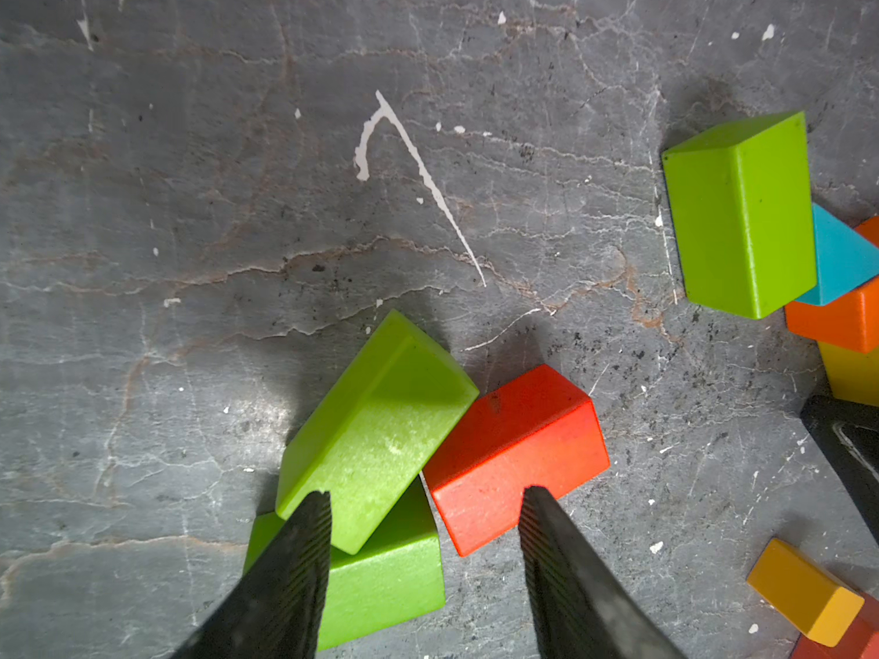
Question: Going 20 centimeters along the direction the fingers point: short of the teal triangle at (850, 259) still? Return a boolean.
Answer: false

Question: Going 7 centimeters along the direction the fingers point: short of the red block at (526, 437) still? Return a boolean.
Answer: false

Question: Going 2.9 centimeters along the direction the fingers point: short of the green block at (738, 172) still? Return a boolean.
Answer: true

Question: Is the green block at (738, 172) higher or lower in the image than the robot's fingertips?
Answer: higher

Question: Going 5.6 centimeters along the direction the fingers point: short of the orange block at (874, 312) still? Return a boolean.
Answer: true

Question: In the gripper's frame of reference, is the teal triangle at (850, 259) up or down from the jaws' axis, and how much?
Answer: up 3.6 centimeters

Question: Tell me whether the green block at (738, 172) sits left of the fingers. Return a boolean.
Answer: false

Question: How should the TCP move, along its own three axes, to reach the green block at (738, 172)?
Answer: right 9.9 centimeters / up 6.6 centimeters / forward 6.5 centimeters

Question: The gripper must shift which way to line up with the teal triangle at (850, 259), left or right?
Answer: right

